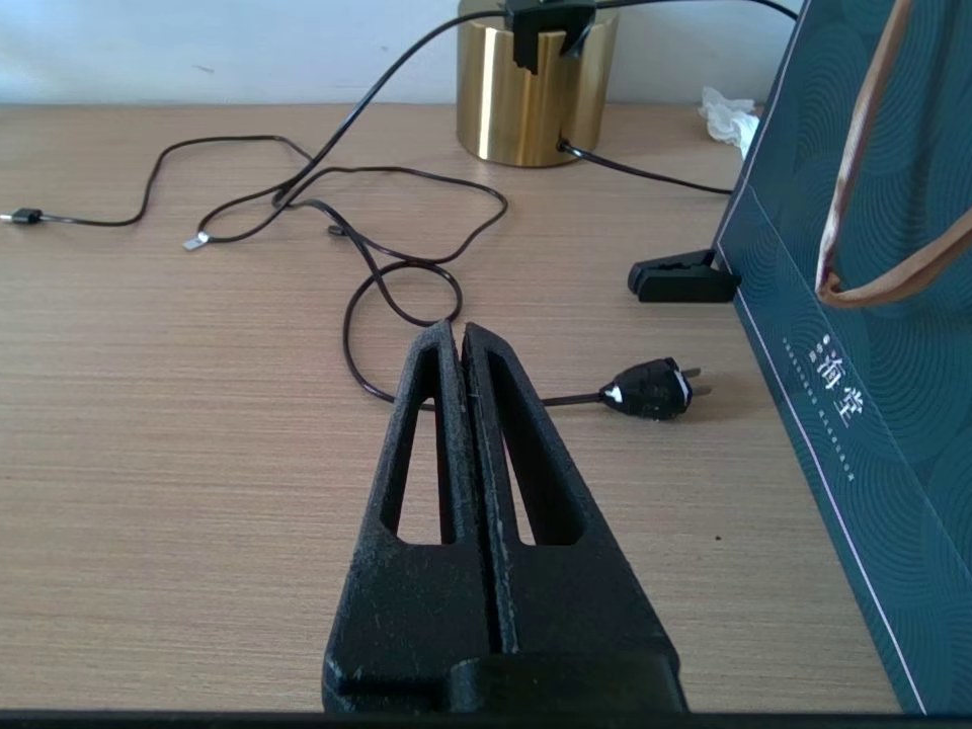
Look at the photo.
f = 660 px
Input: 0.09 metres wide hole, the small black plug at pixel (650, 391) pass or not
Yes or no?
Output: Yes.
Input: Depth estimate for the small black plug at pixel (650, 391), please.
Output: 335 millimetres.
